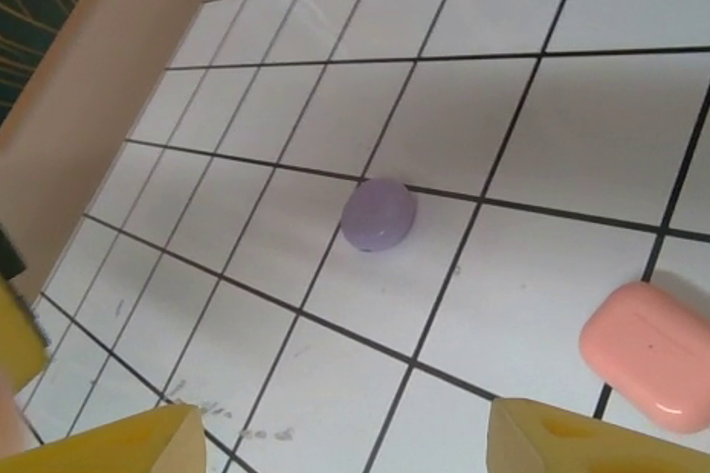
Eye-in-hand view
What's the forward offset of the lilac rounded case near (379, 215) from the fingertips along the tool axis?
Depth-wise, along the approach, the lilac rounded case near (379, 215) lies in front of the fingers by 26.3 centimeters.

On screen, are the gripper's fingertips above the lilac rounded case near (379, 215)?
No.

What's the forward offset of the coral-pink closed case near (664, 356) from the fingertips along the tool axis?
Depth-wise, along the approach, the coral-pink closed case near (664, 356) lies in front of the fingers by 11.5 centimeters.

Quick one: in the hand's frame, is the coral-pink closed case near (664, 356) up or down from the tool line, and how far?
The up/down offset of the coral-pink closed case near (664, 356) from the tool axis, in the end effector's frame, is 8.2 centimeters down.

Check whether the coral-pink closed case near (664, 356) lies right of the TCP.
yes

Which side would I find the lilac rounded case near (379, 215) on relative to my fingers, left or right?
To reach the lilac rounded case near (379, 215), the hand has to go right.

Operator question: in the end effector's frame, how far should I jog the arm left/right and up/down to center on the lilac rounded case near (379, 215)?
Aligning the claw with the lilac rounded case near (379, 215) in the end effector's frame takes 2.6 centimeters right and 9.6 centimeters down.

